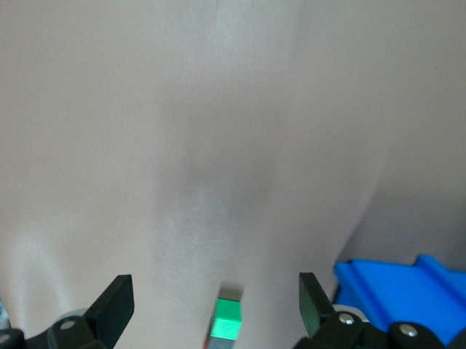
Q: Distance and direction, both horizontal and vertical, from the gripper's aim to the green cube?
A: Right 0.3 cm; down 16.0 cm.
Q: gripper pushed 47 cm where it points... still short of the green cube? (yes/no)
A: No.
